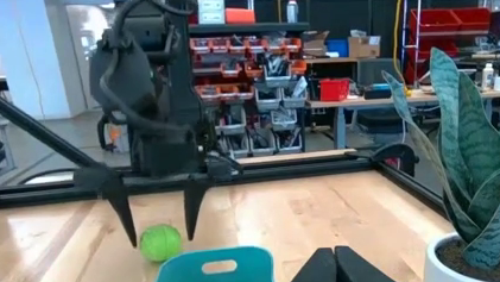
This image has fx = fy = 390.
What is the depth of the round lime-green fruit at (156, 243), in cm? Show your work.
True size ≈ 4.8 cm
Edge pixels: (140, 243), (181, 243)
Apparent size = 181 - 140 = 41 px
Distance = focal length × true size / apparent size = 390 × 4.8 / 41 = 45.7 cm
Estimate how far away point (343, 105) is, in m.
2.40
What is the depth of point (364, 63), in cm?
314.5
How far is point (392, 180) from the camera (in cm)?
72.0
